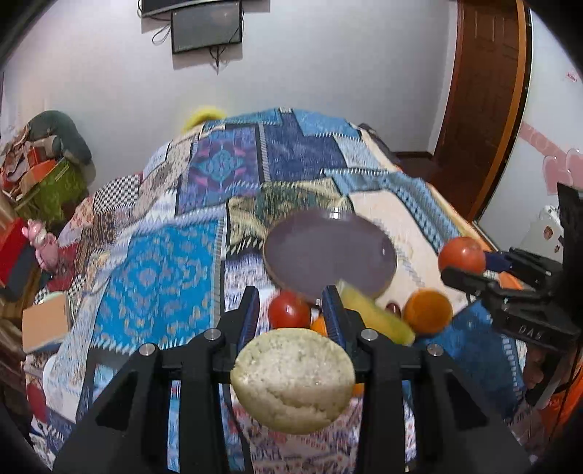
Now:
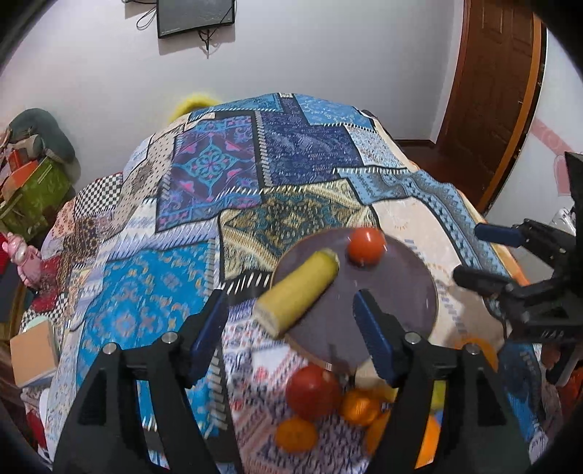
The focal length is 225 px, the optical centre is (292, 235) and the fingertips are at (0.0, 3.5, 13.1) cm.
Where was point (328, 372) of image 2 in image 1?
[300, 298]
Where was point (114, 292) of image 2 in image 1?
[140, 254]
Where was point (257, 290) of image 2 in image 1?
[253, 250]
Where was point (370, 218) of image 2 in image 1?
[346, 203]
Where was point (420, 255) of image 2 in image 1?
[386, 230]
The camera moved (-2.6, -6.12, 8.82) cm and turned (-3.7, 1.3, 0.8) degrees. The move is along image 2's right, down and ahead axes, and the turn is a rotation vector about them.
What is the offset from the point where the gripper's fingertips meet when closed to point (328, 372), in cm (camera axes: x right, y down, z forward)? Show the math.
Same point in image 1: (300, 298)
Lens distortion: too large to triangulate
Depth ≈ 16.1 cm
Right of the camera ≈ 3.1 cm
Down from the camera ≈ 11.5 cm
Offset = (right, down, depth) - fingertips = (3.1, 11.5, 16.1) - (0.0, 3.5, 13.1) = (3.1, 8.0, 3.0) cm
Between the fingers? no
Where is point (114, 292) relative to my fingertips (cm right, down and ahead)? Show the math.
Same point in image 1: (140, 254)
Lens distortion: too large to triangulate
Depth ≈ 22.8 cm
Right of the camera ≈ -24.2 cm
Down from the camera ≈ 7.8 cm
Offset = (right, down, depth) - fingertips = (-24.2, 7.8, 22.8) - (0.0, 3.5, 13.1) = (-24.2, 4.3, 9.7) cm
Between the fingers? no
